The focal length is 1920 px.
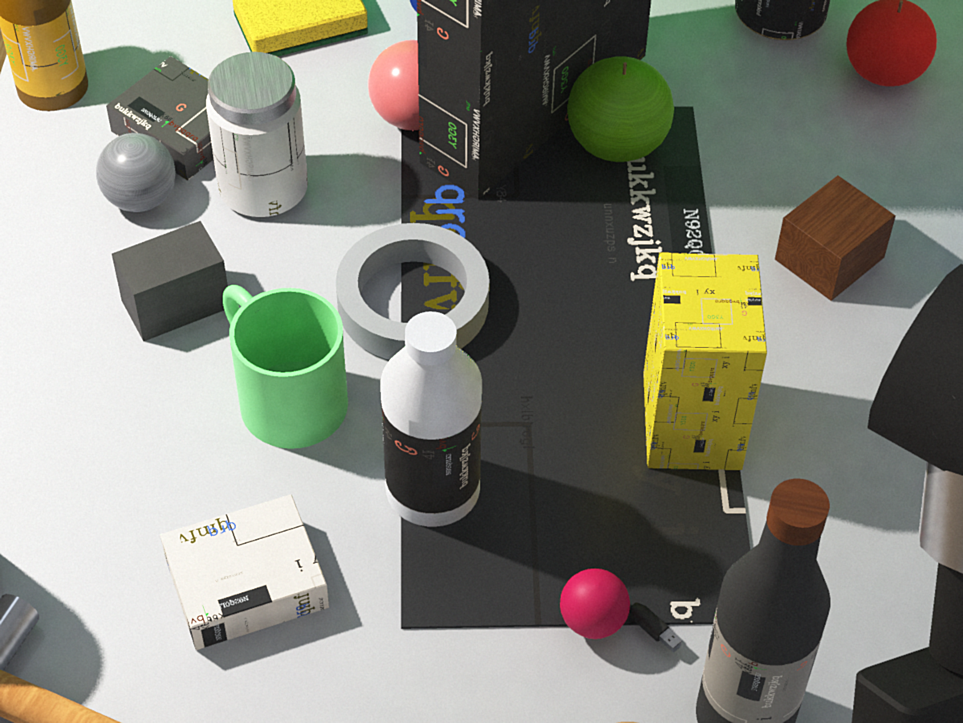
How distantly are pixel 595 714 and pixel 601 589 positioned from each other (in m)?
0.076

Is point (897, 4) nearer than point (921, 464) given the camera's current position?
No

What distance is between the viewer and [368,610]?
47.29 inches

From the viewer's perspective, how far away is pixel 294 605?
1184 mm

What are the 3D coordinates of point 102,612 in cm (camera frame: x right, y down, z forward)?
(-23.7, 15.7, 119.8)

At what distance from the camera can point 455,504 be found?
4.013 feet

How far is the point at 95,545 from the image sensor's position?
122.8 centimetres

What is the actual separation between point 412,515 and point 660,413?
172 millimetres

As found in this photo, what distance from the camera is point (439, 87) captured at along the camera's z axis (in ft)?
4.437

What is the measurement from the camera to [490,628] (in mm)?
1194

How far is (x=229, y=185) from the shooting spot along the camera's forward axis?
1.376 m

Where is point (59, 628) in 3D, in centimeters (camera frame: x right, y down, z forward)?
(-26.2, 16.6, 119.1)

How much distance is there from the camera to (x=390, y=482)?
122.3 cm

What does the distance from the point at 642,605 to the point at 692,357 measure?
0.158 metres

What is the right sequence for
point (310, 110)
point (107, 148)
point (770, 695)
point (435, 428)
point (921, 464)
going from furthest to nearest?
point (310, 110), point (107, 148), point (921, 464), point (435, 428), point (770, 695)

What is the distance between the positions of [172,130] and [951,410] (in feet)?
2.562

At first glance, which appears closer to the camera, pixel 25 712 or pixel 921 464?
pixel 25 712
